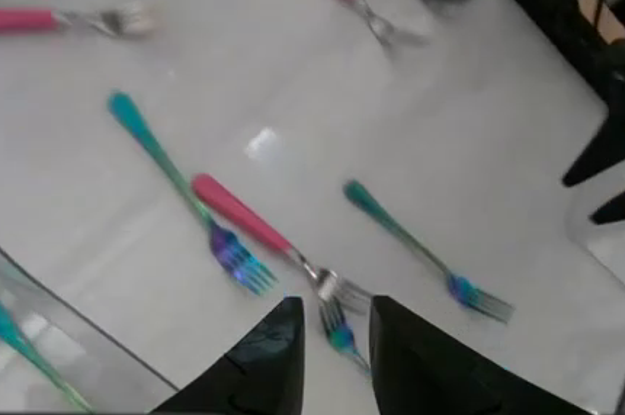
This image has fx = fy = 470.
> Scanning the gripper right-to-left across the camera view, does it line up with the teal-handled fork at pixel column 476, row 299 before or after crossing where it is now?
before
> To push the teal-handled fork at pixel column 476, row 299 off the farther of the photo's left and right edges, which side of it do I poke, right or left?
right
